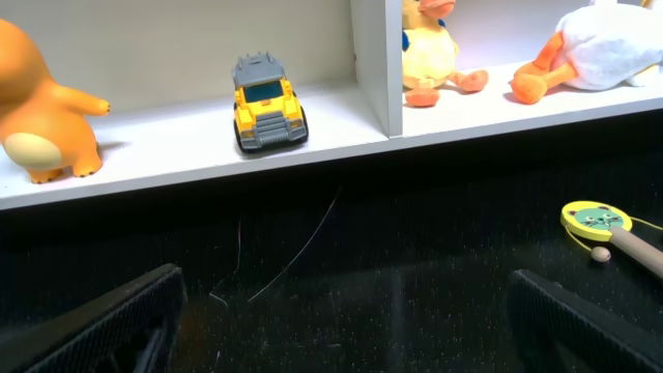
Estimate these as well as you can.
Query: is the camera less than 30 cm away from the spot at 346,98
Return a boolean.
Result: false
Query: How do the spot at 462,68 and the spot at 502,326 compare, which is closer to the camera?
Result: the spot at 502,326
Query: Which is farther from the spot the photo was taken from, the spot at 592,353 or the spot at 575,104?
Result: the spot at 575,104
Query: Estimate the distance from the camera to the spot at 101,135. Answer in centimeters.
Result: 39.1 cm
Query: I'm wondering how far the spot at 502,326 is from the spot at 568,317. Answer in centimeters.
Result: 20.5 cm
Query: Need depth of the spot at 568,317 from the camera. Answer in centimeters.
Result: 7.3 cm
